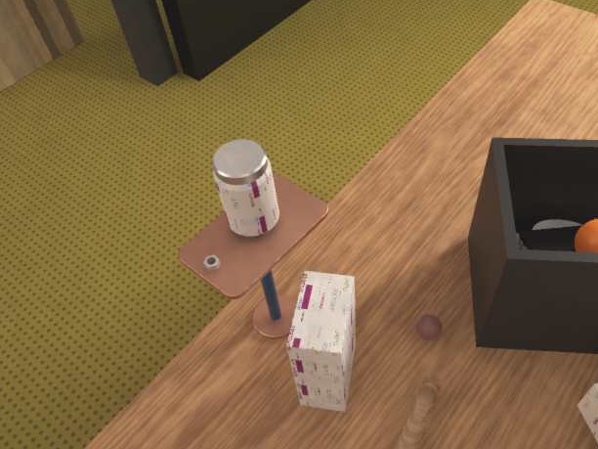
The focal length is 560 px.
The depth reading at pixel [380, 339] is 814 mm.
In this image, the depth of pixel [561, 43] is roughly 1222 mm.
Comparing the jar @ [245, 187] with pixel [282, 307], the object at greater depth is pixel [282, 307].
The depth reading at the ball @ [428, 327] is 779 mm.
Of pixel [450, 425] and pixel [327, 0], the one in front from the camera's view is pixel [450, 425].
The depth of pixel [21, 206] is 2019 mm.
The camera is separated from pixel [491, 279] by 707 mm.
